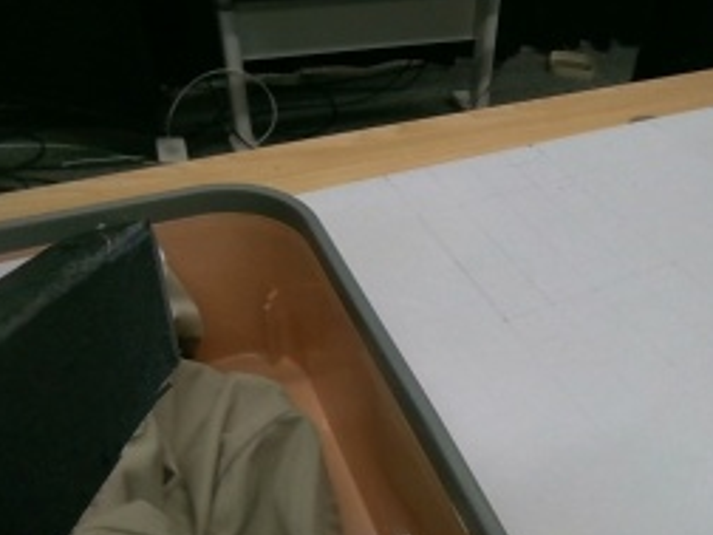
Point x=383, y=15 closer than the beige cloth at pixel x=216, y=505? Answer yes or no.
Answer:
no
